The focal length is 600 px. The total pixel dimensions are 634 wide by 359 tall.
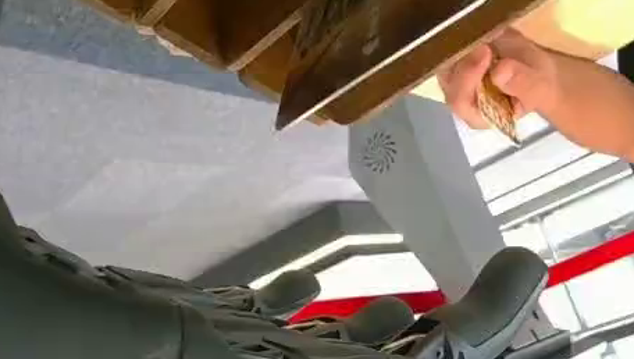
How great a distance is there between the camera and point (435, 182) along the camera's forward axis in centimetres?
115.3

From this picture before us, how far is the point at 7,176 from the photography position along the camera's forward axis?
220.8 cm

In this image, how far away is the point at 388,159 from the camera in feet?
4.08

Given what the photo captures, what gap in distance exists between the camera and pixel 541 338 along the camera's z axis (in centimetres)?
104.7

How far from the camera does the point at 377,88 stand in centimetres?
15.3

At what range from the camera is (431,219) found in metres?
1.14
